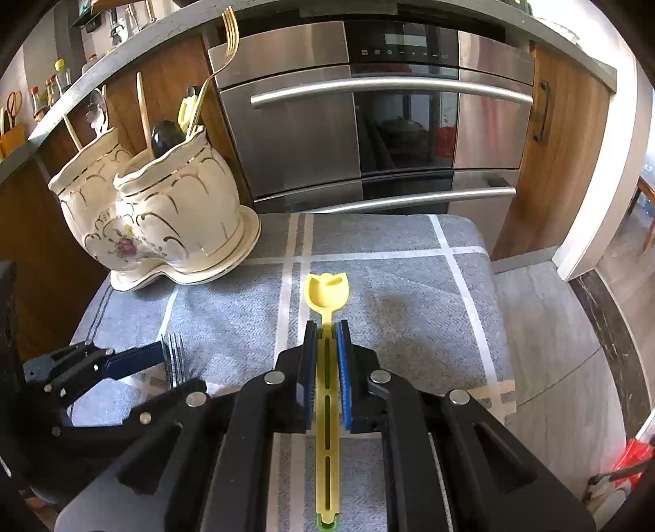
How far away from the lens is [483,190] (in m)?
0.41

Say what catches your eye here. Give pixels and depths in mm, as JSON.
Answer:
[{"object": "yellow spoon", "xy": [326, 293], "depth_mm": 139}, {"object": "bench", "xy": [409, 295], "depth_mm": 169}]

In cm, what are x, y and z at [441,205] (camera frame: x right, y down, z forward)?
(24.5, -13.2, 47.9)

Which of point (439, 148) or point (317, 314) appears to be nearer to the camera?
point (317, 314)

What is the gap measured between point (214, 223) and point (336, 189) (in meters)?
0.31

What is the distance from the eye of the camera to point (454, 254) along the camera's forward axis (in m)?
0.19

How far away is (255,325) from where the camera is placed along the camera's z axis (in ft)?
0.57

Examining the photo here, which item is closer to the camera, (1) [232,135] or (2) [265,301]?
(2) [265,301]

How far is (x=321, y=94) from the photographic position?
283 mm

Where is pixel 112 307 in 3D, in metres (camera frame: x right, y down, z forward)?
(-0.237, 0.043, 0.205)

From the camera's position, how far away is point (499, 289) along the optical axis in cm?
70.2

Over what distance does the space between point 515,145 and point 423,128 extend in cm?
23.9

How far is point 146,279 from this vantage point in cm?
19.1

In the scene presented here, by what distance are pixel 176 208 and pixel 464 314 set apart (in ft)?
0.67

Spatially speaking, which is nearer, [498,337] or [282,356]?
[282,356]

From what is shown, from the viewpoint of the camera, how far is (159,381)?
14.8cm

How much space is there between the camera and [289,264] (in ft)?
0.68

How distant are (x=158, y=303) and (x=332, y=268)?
0.548 ft
